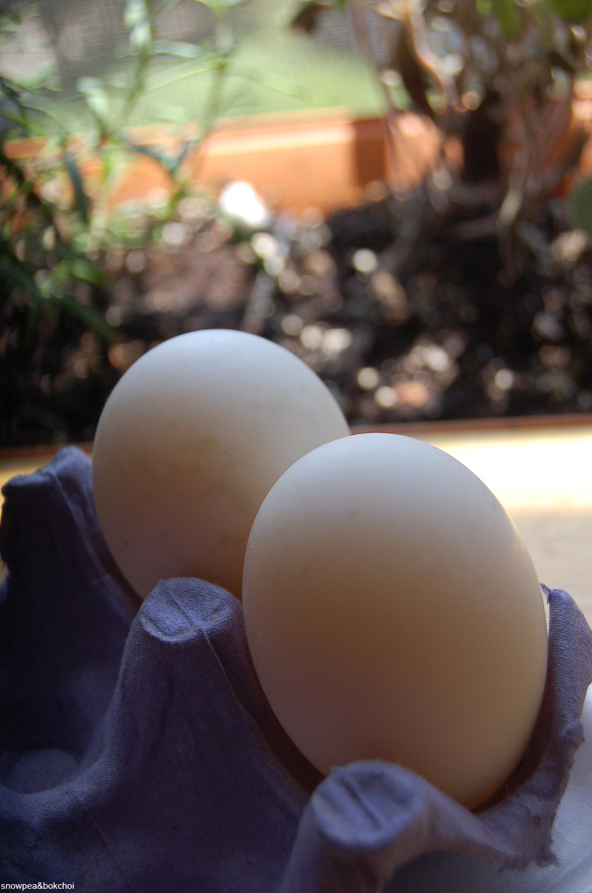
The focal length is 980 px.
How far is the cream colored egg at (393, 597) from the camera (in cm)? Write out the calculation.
Endpoints: (398, 434), (398, 765)
Physical span ~ 4.5 cm
Apparent span = 765 - 434 = 331 px
Depth = focal length * physical span / apparent span = 980 * 4.5 / 331 = 13.3 cm
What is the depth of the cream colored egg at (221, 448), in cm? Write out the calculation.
Endpoints: (236, 330), (236, 597)
Physical span ~ 4.5 cm
Apparent span = 597 - 330 = 267 px
Depth = focal length * physical span / apparent span = 980 * 4.5 / 267 = 16.5 cm
